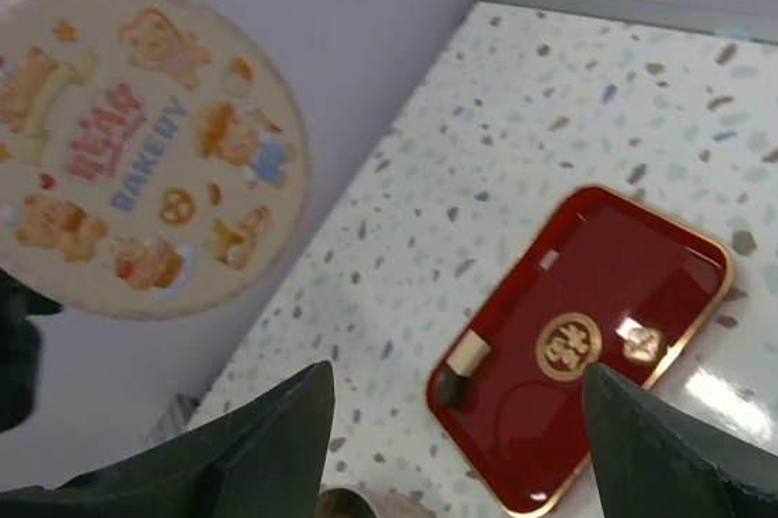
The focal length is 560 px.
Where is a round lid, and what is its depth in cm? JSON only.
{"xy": [152, 151], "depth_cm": 23.5}
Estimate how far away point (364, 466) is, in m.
0.534
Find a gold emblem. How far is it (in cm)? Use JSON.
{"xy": [569, 343], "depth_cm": 44.1}
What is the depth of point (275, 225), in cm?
26.6
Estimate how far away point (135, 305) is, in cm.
24.4
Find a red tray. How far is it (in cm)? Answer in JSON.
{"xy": [632, 285], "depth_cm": 42.7}
